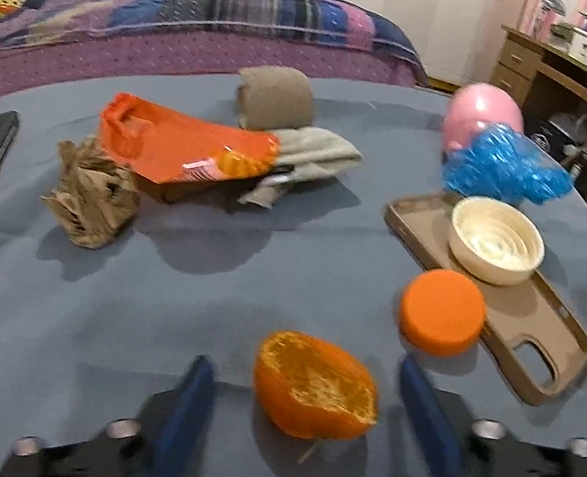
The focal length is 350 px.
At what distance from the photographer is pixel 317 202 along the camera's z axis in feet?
0.683

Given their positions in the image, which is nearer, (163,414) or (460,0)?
(163,414)

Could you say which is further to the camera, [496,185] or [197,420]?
[496,185]

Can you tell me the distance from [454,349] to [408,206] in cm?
10.6

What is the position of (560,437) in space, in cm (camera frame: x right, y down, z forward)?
(12.8, 9.1, 11.0)

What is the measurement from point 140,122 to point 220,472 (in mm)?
214

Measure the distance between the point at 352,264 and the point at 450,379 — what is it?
0.244 feet

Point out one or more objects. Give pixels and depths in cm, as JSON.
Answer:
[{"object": "pink mug", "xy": [481, 111], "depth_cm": 24.3}, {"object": "half orange peel", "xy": [313, 386], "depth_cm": 10.0}, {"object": "orange wrapper", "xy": [186, 145], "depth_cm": 19.8}, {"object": "bowl", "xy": [494, 239], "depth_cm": 18.7}, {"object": "cardboard roll", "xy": [273, 97], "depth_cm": 23.9}, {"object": "phone case", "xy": [520, 321], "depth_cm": 15.8}]

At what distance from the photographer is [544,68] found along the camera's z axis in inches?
56.16

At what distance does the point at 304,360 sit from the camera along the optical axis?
0.108m

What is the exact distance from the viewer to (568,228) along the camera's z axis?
0.245 meters

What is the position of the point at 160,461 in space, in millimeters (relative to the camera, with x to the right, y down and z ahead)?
(-30, 48, 61)

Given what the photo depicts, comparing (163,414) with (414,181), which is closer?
(163,414)

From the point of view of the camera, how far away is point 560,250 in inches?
8.56

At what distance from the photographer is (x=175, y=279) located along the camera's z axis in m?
0.152

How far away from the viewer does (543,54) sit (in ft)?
4.649

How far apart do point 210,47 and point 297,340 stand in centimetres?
106.2

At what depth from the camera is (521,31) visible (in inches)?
80.34
